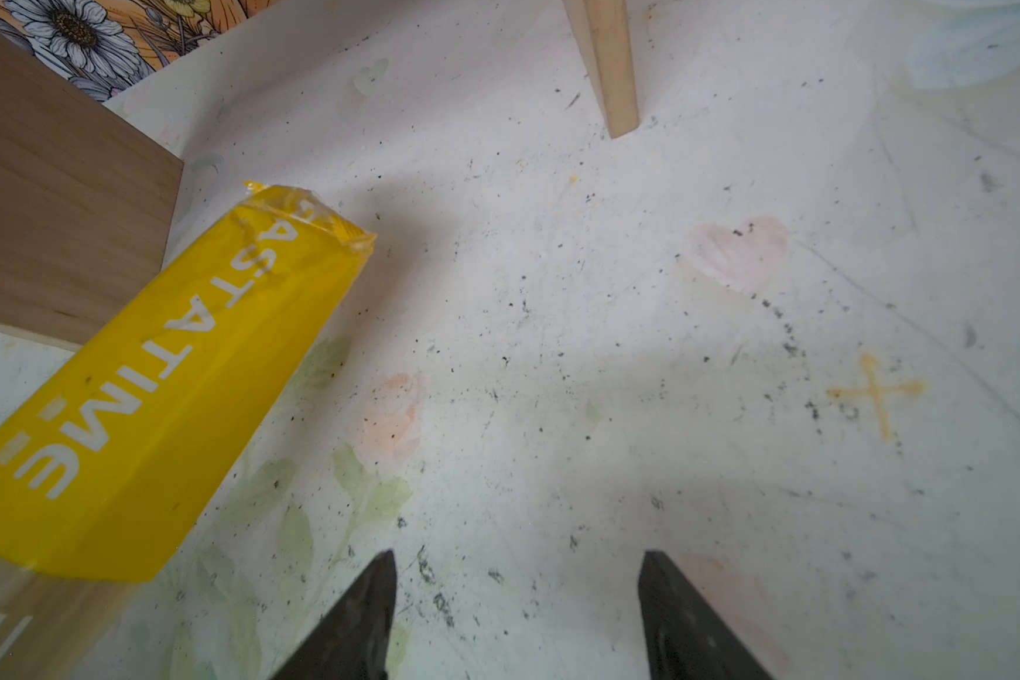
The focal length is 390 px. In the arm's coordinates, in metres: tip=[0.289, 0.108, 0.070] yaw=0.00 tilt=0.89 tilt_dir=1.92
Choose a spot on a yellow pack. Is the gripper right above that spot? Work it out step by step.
Yellow pack: pixel (98, 473)
Spot straight below the gripper: (579, 547)
Offset right in the image ≈ -0.126 m
Offset up in the image ≈ 0.023 m
Image right, in the arm's axes = (cos(yaw), sin(yaw)) = (cos(0.00), sin(0.00)) = (1.000, 0.000)
Image up, in the arm's axes = (-sin(yaw), cos(yaw)) = (0.000, 1.000)
Move = offset right · image right + offset up · image up = -0.126 · (1.000, 0.000) + 0.023 · (0.000, 1.000) = (-0.126, 0.023) m
Target = tip + move = (0.289, 0.108) + (-0.126, 0.023) = (0.163, 0.131) m
Length of the move = √((-0.126)² + 0.023²) = 0.128 m
Lined up (within 0.02 m)? 0.128 ≥ 0.02, so no
